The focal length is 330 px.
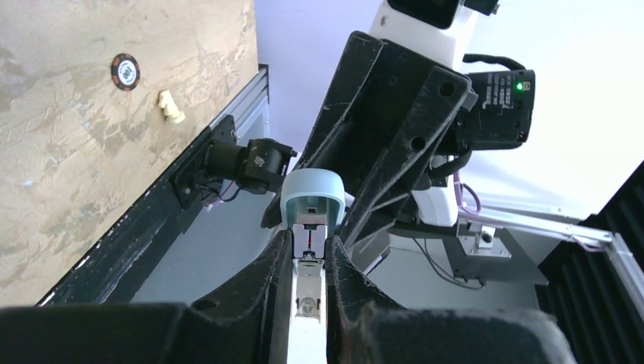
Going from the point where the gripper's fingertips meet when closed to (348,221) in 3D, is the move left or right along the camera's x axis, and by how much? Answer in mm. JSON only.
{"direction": "right", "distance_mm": 19}

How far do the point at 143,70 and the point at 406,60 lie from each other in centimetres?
33.8

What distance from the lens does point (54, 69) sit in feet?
0.925

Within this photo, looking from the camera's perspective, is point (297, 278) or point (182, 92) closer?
point (297, 278)

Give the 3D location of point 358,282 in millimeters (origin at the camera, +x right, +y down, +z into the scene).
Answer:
(9, 26, 88)

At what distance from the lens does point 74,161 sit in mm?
320

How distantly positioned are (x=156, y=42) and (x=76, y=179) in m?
0.189

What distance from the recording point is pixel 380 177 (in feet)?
0.566

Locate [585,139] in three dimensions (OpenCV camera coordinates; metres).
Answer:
(0.607, -0.106, 0.759)

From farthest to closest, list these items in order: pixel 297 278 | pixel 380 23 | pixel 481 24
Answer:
pixel 481 24, pixel 380 23, pixel 297 278

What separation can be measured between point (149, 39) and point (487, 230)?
2.841 ft

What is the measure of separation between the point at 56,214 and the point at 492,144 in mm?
402

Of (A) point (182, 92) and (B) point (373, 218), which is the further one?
(A) point (182, 92)

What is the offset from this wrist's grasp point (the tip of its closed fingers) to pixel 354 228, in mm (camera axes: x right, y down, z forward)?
(22, -2, 20)

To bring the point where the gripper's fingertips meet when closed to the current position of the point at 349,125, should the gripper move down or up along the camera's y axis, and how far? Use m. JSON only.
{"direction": "up", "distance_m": 0.061}

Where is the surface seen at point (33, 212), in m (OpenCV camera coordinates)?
(-0.263, 0.025, 0.289)

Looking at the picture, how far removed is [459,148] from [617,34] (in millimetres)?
614

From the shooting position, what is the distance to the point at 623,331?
2316 mm

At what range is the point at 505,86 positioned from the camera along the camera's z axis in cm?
23.9

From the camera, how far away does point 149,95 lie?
0.405m

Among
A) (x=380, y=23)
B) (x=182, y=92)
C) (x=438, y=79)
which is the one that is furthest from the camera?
(x=182, y=92)

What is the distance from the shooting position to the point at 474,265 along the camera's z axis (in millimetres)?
843

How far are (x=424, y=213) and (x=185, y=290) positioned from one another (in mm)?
442

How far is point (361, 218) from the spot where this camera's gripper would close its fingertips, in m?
0.035

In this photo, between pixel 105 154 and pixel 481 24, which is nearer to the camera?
pixel 105 154

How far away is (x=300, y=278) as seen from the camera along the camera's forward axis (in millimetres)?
127

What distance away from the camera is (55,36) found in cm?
27.7
